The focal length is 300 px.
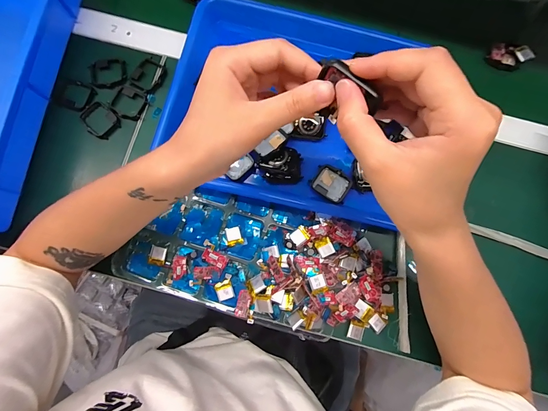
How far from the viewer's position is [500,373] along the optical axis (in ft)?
0.84

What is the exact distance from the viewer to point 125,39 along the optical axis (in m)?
0.41

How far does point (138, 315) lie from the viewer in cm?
53.1

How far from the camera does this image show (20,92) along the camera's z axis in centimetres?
33.6

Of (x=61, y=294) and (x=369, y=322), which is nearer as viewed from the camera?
(x=61, y=294)

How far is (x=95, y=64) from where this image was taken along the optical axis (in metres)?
0.40

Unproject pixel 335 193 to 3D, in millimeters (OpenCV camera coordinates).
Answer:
(72, -14, 350)

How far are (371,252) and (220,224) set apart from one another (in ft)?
0.60

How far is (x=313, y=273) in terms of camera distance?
344 millimetres

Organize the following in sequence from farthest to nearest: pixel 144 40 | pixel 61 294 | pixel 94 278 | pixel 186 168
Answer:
pixel 94 278
pixel 144 40
pixel 61 294
pixel 186 168

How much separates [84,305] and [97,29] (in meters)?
0.75

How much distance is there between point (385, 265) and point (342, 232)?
0.07m

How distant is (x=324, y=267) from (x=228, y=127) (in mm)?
214

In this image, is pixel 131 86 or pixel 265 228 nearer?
pixel 265 228

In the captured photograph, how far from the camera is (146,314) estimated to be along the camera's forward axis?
20.56 inches

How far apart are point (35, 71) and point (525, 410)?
0.59m

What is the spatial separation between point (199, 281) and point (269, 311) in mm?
89

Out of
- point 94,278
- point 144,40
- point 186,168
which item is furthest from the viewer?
point 94,278

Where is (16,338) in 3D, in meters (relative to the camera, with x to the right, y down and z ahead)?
(-0.194, 0.100, 0.224)

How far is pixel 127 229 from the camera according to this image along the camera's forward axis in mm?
277

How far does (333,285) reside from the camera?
1.113ft

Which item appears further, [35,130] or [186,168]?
[35,130]

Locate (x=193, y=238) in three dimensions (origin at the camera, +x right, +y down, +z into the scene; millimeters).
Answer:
(-98, 40, 359)
